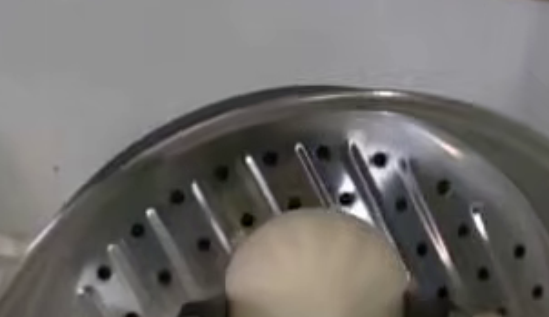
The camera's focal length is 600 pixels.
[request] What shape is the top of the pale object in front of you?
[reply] Rounded, like a dome.
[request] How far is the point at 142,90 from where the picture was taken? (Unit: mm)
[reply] 415 mm.
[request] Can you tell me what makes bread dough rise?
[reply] Gas from the yeast.
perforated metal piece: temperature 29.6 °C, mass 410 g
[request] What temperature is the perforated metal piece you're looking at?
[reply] 29.6 °C
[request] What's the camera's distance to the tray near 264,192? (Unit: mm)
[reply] Maybe 274 mm.
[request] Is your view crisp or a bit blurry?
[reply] A bit blurry.
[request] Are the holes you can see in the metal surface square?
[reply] No, they're round.
